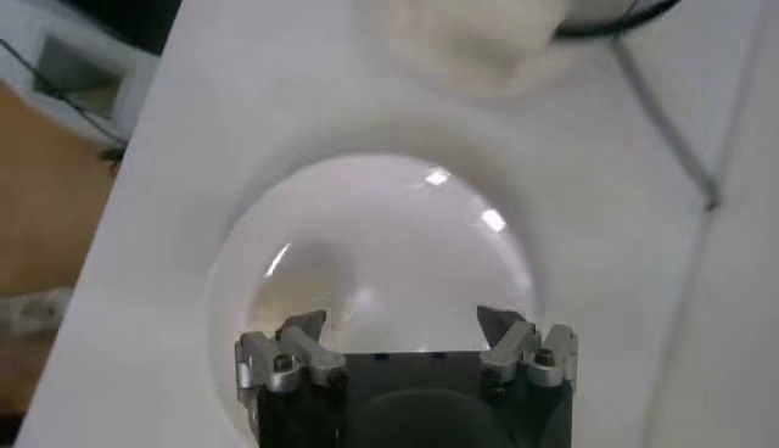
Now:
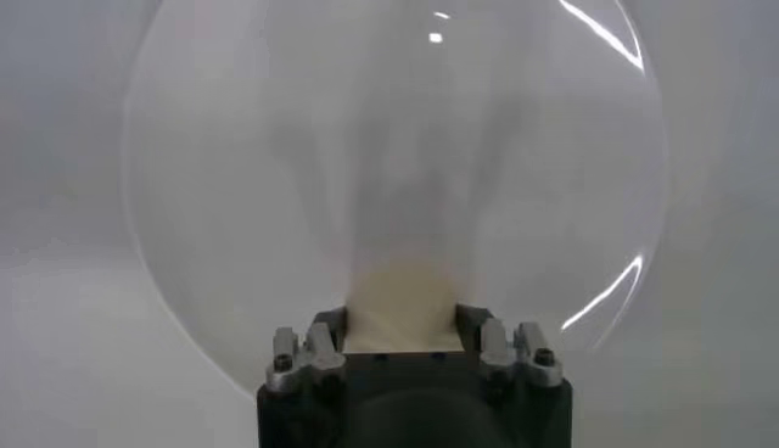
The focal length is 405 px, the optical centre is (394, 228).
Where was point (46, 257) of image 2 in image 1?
[154, 304]
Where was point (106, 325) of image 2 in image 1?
[175, 361]
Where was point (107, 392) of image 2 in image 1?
[159, 407]
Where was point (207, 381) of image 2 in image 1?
[227, 422]
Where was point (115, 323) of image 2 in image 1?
[181, 361]
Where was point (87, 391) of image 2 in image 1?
[146, 402]
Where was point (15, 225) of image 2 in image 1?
[143, 278]
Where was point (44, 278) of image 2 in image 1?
[148, 317]
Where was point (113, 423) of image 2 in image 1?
[155, 430]
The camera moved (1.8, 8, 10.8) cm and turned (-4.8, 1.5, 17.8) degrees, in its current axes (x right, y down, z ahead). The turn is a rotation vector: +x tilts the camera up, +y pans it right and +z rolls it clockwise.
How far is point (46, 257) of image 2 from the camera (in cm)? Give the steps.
Same point in image 1: (154, 304)
Lens distortion: small
With the camera's turn undone = (154, 304) rotated by (4.8, -1.5, -17.8) degrees = (174, 341)
Shift in x = 174 − 46 = 128 px
Pixels from centre = 174 − 394 = -220 px
Depth = (focal length × move right − pixels from centre × move ahead) ÷ shift = (405 × 1.8 − (-220) × 10.8) ÷ 128 = (729 − (-2376)) ÷ 128 = 3105 ÷ 128 = 24.3 cm
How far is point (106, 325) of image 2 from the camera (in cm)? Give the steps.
Same point in image 1: (175, 361)
Lens distortion: small
With the camera's turn undone = (175, 361) rotated by (4.8, -1.5, -17.8) degrees = (214, 387)
Shift in x = 214 − 106 = 108 px
Pixels from centre = 214 − 394 = -180 px
Depth = (focal length × move right − pixels from centre × move ahead) ÷ shift = (405 × 1.8 − (-180) × 10.8) ÷ 108 = (729 − (-1944)) ÷ 108 = 2673 ÷ 108 = 24.8 cm
